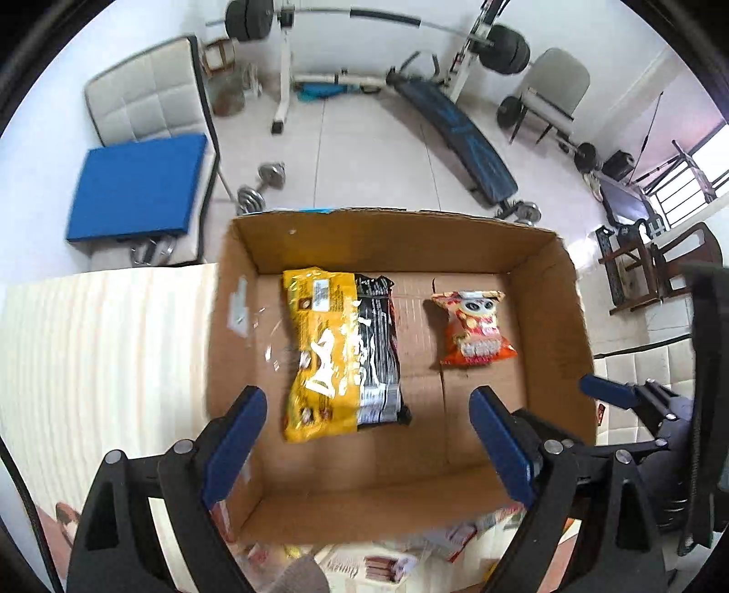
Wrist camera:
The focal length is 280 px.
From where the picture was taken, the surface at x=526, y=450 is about 69 millimetres away.
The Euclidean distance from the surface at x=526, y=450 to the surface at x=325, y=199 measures 1261 millimetres.
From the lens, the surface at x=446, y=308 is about 291 millimetres away.
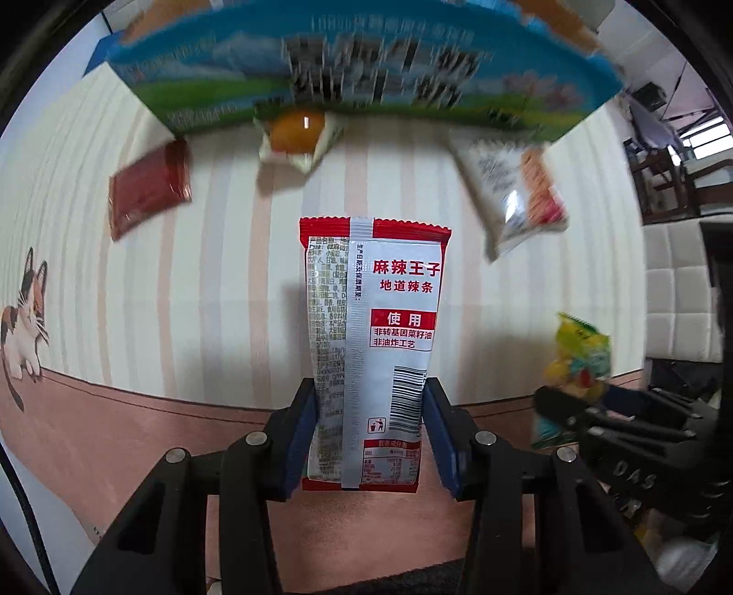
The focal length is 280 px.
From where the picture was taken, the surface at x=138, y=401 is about 172 millimetres away.
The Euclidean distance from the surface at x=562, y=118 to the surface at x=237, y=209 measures 257 millimetres.
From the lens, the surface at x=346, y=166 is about 182 millimetres away.
